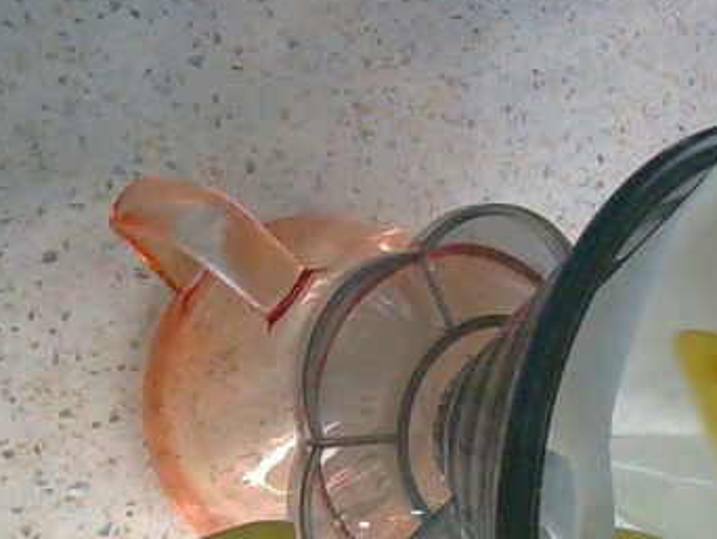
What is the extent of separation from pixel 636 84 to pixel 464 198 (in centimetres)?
10.2

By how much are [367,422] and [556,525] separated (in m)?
0.077

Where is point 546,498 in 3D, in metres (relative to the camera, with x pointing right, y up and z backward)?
(0.021, -0.026, -0.090)

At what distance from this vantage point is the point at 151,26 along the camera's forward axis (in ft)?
0.788

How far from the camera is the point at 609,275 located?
95mm

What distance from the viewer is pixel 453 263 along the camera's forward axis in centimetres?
17.8

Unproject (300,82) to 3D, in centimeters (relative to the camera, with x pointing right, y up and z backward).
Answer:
(-1.8, 5.9, -26.0)

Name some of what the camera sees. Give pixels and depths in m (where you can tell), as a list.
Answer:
- orange glass server (208, 395)
- dripper (535, 460): 0.090 m

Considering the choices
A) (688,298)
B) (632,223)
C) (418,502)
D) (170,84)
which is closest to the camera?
(632,223)

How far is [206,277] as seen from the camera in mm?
240

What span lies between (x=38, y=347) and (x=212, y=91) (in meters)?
0.088

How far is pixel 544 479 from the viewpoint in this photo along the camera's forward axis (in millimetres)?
90

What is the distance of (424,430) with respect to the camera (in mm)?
165

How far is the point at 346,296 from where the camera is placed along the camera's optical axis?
0.172 metres

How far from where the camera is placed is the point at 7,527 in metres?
0.215

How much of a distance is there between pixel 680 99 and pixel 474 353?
0.222 m

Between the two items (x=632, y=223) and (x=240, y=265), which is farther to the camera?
(x=240, y=265)

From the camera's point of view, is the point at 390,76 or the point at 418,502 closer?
the point at 418,502
